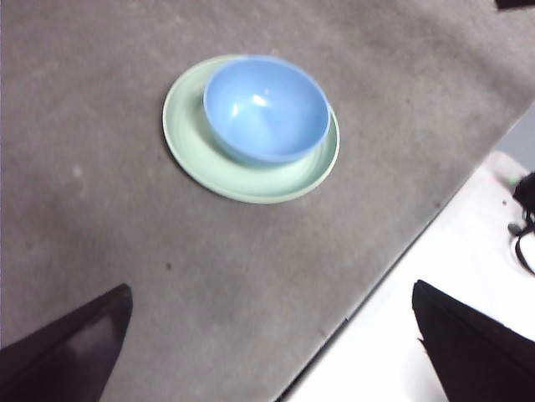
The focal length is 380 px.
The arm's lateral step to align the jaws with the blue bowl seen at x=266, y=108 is 0.4 in to the left.
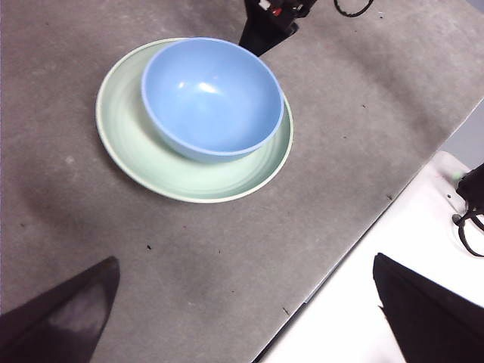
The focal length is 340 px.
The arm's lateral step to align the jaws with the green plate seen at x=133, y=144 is 5.0 in to the left.
